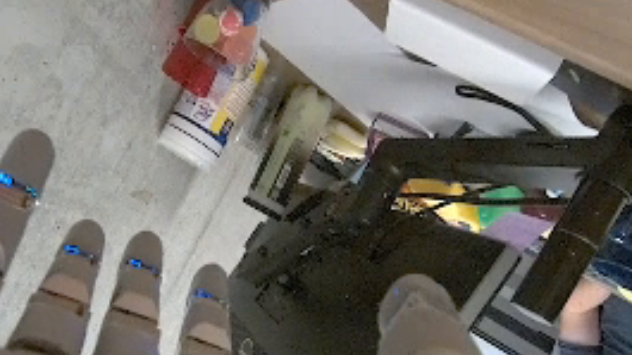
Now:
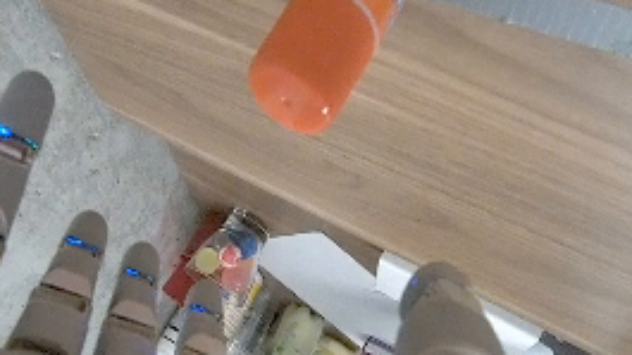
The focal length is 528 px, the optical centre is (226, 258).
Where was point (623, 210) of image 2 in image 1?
out of view
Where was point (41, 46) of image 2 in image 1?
out of view
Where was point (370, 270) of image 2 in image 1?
[380, 23]
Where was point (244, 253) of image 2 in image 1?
[246, 18]
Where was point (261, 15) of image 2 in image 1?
out of view
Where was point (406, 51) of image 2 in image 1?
out of view
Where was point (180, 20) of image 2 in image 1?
out of view
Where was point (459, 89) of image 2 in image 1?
out of view
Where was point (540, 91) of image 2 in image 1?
out of view
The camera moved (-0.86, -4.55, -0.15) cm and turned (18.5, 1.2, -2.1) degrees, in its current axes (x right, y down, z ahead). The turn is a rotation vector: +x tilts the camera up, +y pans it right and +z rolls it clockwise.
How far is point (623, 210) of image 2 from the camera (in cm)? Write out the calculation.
In image 1: out of view, so can't triangulate
Depth by eye: about 25.1 cm
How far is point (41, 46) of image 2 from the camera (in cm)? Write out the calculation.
In image 1: out of view, so can't triangulate
Depth by eye: about 45.5 cm
